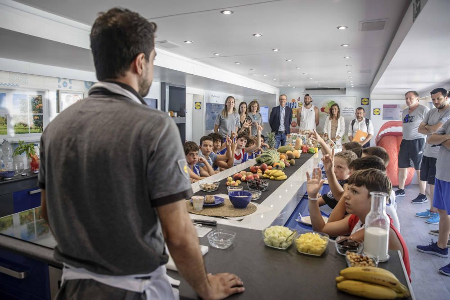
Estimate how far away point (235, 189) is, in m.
2.643
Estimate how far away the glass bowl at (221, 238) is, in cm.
154.0
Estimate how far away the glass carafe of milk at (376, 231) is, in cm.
133.6
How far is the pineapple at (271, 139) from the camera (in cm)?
617.8
